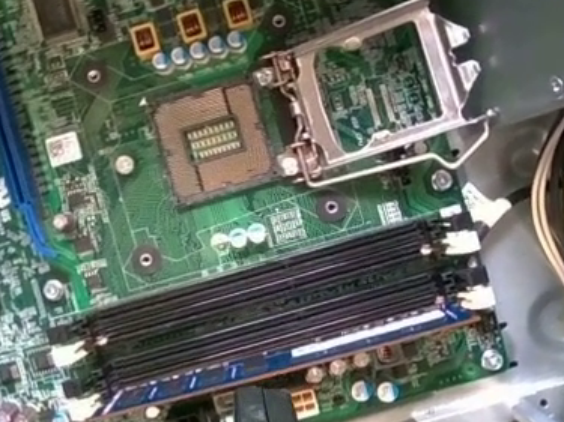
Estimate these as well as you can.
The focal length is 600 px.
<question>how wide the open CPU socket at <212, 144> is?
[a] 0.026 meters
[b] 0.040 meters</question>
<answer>b</answer>
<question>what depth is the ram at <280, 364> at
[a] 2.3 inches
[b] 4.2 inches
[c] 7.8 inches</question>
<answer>c</answer>
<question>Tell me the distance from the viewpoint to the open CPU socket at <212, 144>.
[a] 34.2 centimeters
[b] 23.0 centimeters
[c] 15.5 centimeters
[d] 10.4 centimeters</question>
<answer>b</answer>
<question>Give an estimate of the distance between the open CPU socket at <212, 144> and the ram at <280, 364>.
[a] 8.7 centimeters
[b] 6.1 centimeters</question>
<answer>a</answer>
